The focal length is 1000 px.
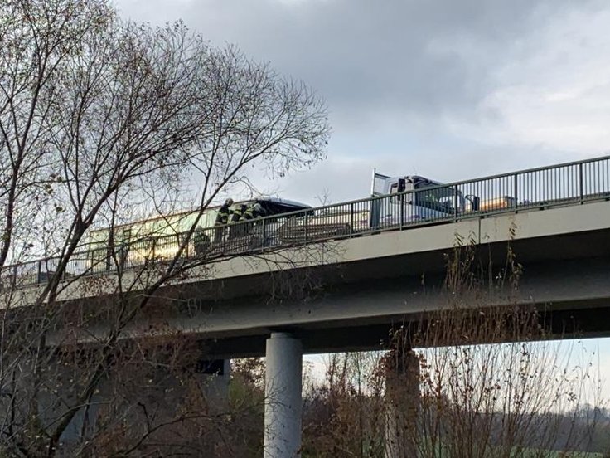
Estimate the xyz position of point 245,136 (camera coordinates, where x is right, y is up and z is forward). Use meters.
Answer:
(-1.17, 1.82, 19.69)

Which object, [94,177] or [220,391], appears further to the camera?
[220,391]

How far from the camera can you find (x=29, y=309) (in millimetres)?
15064

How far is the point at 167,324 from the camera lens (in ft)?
70.6

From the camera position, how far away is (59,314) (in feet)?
54.0

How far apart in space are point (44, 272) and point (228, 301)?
12681 millimetres

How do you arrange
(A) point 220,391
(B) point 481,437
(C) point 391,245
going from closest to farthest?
(B) point 481,437, (C) point 391,245, (A) point 220,391

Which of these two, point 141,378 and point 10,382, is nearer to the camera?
point 10,382

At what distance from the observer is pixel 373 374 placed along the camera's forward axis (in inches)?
589

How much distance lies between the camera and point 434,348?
1254 cm

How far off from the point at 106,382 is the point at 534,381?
980cm

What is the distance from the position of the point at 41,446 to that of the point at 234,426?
473cm

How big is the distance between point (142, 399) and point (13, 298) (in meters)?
5.27

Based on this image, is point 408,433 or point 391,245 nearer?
point 408,433

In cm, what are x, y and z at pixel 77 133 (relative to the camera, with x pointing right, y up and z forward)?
(-402, 168, 1774)

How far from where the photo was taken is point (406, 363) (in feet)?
45.2

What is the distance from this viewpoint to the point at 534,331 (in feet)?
43.6

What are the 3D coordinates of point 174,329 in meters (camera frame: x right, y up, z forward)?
(-2.99, -2.31, 22.90)

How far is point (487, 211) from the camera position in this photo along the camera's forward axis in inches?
853

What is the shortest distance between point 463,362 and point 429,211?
37.1 feet

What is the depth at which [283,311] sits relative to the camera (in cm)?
2847

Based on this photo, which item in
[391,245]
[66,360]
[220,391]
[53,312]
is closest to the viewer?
[53,312]

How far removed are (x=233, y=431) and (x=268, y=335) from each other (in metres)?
12.1
